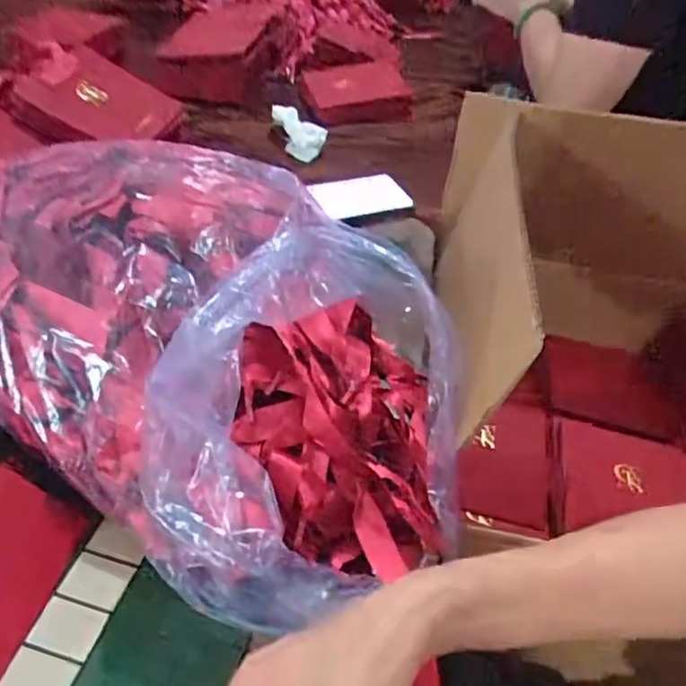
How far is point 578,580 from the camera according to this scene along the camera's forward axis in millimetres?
326

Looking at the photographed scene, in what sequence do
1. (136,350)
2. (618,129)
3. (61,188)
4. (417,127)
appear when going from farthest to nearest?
1. (417,127)
2. (618,129)
3. (61,188)
4. (136,350)

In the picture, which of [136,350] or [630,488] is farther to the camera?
[630,488]

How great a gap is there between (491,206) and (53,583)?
20.04 inches

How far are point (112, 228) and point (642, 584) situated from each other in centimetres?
39.8

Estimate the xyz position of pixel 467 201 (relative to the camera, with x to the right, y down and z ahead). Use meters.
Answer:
(0.126, -0.143, 0.630)

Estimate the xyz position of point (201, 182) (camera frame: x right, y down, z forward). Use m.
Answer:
(-0.106, -0.120, 0.467)

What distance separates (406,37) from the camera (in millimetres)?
1290

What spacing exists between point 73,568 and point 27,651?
0.05m

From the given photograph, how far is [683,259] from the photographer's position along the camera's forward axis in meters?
0.69

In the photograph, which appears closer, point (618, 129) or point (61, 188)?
point (61, 188)

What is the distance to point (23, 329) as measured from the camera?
0.41m

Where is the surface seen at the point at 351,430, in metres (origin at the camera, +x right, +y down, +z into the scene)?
(0.005, 0.055, 0.393)

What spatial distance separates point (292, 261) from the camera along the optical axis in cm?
41.4

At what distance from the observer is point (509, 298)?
792 millimetres

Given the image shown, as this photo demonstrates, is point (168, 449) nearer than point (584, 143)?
Yes

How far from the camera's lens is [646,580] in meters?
0.33

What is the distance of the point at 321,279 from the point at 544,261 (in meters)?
0.37

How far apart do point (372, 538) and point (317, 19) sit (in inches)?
46.43

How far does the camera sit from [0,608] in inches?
14.41

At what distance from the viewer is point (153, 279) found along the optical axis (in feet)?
1.39

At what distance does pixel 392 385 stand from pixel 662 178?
34.5 cm

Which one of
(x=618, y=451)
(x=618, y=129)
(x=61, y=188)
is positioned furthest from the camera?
(x=618, y=451)
